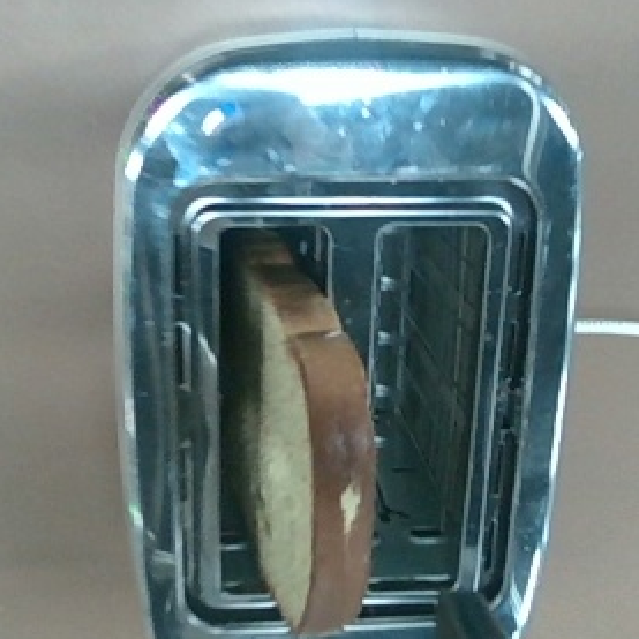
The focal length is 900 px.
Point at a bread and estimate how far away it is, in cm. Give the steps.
Location: (298, 453)
Edge pixels: (298, 271), (298, 635)
Apparent size = 635 - 271 = 364 px
True size ≈ 11.6 cm
Distance from the camera = focal length × true size / apparent size = 900 × 11.6 / 364 = 28.7 cm
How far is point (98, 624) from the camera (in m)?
0.541
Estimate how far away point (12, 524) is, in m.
0.518
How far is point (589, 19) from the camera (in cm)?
44.7
